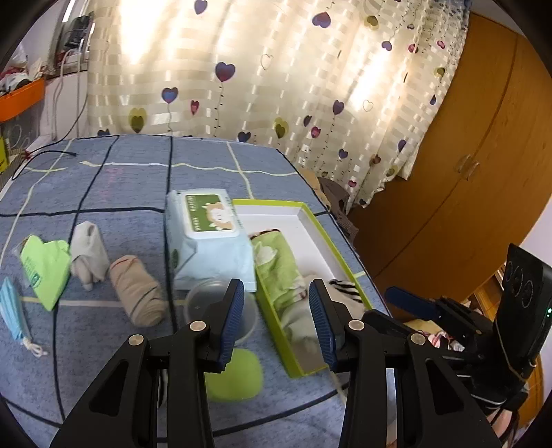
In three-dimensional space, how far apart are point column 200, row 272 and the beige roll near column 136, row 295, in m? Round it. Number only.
0.08
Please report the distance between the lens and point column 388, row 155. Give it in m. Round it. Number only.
0.83
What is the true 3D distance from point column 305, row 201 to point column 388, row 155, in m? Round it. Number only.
0.64
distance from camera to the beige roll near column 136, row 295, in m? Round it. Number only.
0.17
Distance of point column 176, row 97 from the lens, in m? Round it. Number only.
0.44
